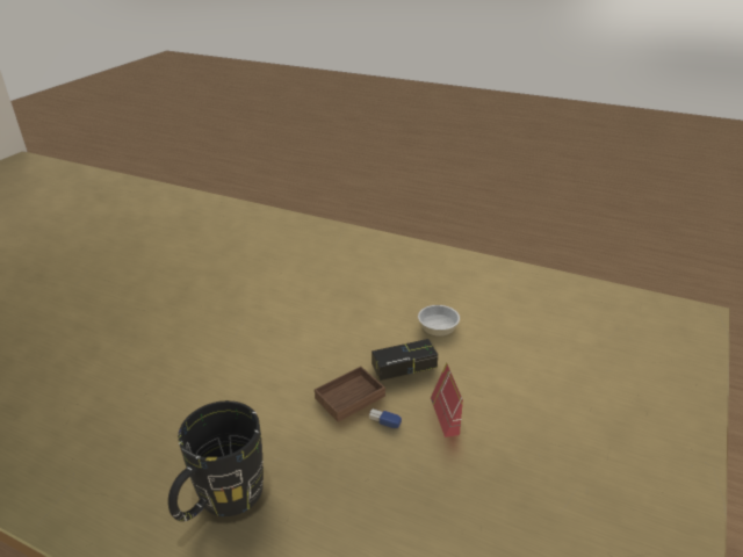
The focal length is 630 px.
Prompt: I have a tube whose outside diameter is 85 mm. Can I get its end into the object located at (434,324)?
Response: No.

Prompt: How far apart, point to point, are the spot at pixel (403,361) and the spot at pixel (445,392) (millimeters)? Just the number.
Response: 89

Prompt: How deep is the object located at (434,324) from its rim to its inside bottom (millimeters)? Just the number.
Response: 13

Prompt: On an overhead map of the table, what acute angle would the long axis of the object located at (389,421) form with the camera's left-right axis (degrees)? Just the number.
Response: 24

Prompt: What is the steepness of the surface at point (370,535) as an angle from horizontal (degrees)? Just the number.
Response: 0

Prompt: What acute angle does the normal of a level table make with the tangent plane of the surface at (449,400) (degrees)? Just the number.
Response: 18

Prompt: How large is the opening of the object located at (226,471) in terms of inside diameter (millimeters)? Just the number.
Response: 81

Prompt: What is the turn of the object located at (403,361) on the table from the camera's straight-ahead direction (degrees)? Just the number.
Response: 73

